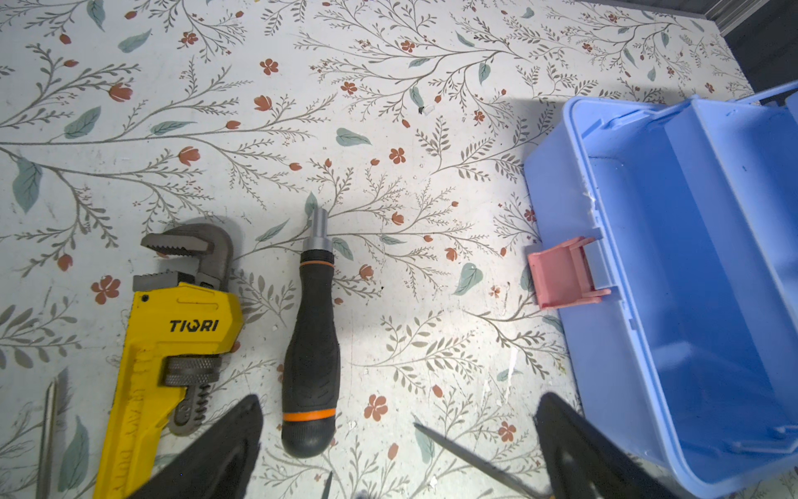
[INFO] TCP lateral offset to the pink latch: right 0.138 m
[INFO] the yellow pipe wrench forward distance from tips along the tool axis: 0.068 m
[INFO] end effector to the pink latch axial: 0.139 m
